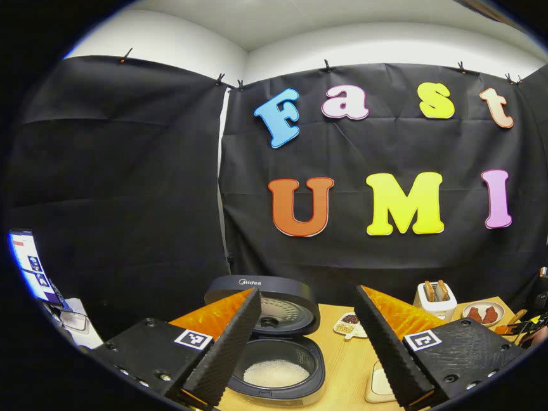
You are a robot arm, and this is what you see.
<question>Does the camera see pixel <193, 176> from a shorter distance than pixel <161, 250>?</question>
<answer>No</answer>
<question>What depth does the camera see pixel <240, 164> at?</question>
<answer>106.6 cm, roughly.</answer>
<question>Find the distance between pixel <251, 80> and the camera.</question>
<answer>Depth: 109.5 cm.</answer>
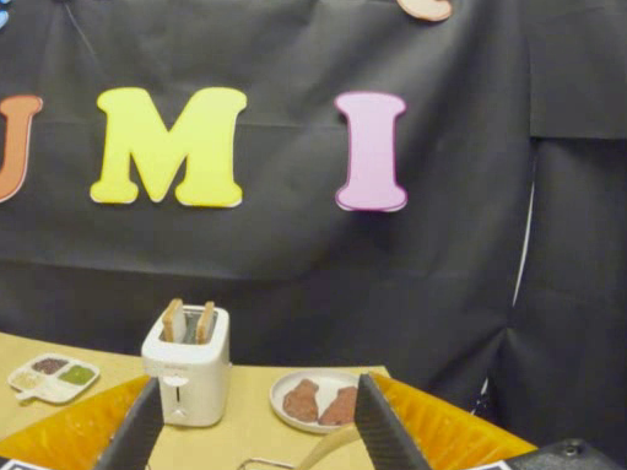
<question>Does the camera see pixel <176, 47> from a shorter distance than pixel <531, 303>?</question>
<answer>Yes</answer>
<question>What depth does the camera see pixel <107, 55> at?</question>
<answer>74.9 cm, roughly.</answer>
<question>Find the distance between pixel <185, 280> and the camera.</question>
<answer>Depth: 84.9 cm.</answer>
